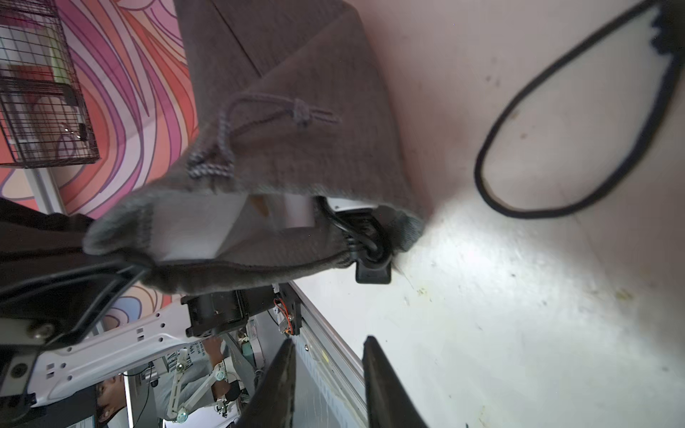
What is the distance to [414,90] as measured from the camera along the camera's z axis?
14.7 cm

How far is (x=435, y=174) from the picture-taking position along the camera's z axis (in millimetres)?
146

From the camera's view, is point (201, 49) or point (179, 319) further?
point (179, 319)

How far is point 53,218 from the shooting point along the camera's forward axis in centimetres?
11.3

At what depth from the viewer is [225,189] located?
88 millimetres

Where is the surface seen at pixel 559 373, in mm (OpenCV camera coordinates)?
(105, 68, 109)

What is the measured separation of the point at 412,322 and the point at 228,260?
14.1cm

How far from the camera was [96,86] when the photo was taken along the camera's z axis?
1.646 ft

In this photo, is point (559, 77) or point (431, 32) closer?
point (559, 77)

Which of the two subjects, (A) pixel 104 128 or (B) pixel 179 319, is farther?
(A) pixel 104 128

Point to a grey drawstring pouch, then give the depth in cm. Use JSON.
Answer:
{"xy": [297, 111], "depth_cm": 10.7}

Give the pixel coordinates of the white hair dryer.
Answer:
[297, 209]

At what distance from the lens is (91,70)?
493 millimetres

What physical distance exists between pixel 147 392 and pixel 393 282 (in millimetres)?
1036

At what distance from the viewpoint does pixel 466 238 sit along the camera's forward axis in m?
0.14

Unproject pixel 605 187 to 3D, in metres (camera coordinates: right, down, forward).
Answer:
(0.101, -0.009, 0.087)

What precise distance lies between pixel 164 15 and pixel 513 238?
2.461 feet

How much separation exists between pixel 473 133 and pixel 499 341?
0.345ft

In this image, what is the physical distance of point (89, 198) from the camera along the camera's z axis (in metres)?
0.53
